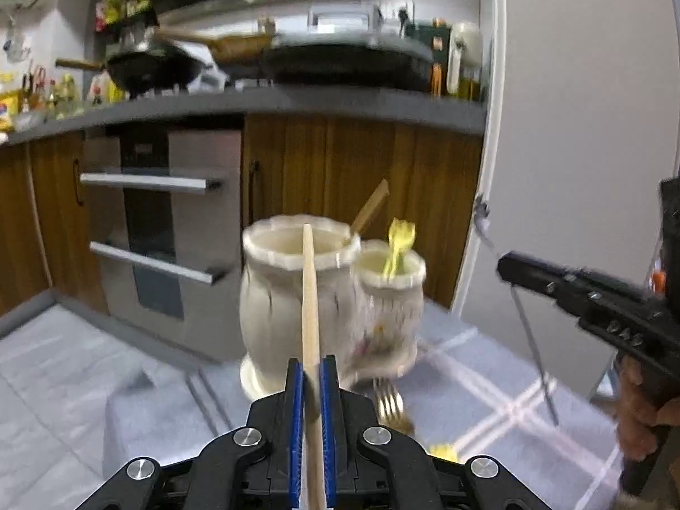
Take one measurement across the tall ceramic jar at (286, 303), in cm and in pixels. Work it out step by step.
Real span ≈ 8.5 cm
Opposite edges: (240, 303), (356, 305)
Apparent span = √((356 - 240)² + (305 - 303)²) = 116 px
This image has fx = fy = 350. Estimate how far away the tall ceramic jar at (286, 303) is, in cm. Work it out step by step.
Depth = focal length · real span / apparent span = 350 · 8.5 / 116 = 25.6 cm
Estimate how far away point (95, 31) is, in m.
1.127
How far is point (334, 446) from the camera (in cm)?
7.8
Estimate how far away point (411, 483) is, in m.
0.062
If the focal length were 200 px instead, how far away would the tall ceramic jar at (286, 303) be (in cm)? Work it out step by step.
Depth = focal length · real span / apparent span = 200 · 8.5 / 116 = 14.7 cm
